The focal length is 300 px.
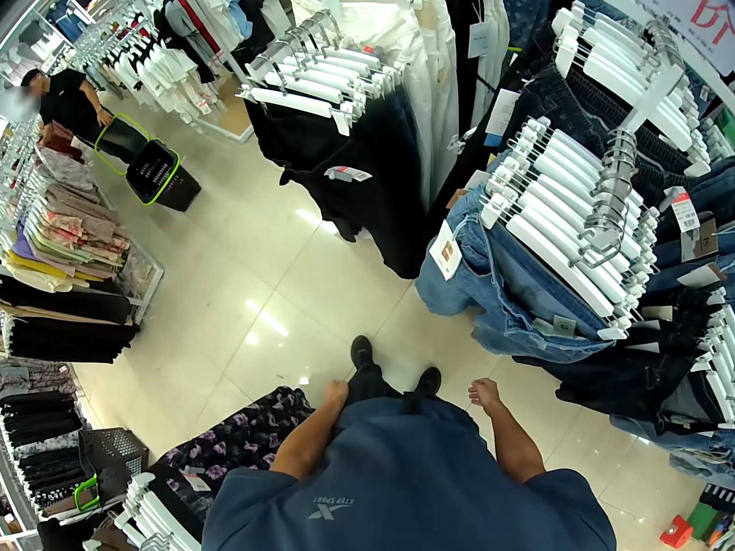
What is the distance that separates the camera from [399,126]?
1.768ft

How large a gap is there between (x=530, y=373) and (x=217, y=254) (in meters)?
2.050

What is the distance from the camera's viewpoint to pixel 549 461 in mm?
1314

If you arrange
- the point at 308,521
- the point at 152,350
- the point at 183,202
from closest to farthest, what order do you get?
the point at 308,521, the point at 152,350, the point at 183,202

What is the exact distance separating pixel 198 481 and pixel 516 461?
64.2cm

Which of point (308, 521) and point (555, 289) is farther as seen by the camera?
point (555, 289)

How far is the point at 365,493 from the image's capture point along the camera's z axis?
237 millimetres

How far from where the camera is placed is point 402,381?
1487mm

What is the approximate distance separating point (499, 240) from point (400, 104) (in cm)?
32.3

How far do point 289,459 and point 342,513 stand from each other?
0.698 feet

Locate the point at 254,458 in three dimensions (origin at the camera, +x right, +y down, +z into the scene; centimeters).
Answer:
(-33.1, 52.5, 70.2)

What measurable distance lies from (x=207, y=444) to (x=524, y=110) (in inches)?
39.93

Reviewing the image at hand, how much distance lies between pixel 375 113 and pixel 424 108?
0.581 feet

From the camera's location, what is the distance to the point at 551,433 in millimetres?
1303

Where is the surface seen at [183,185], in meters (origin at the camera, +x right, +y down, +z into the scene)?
(-1.459, -0.730, 1.981)

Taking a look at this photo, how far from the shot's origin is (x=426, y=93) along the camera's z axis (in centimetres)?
53.9

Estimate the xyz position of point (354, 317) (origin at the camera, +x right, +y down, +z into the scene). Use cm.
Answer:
(-6.7, 22.2, 158.6)

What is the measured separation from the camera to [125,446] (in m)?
1.335

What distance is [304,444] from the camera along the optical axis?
454mm

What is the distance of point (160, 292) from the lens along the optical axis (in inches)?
74.18

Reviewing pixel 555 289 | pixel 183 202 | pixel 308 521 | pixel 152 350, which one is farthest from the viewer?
pixel 183 202

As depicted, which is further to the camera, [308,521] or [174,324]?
[174,324]

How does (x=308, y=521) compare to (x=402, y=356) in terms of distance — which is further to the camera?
(x=402, y=356)
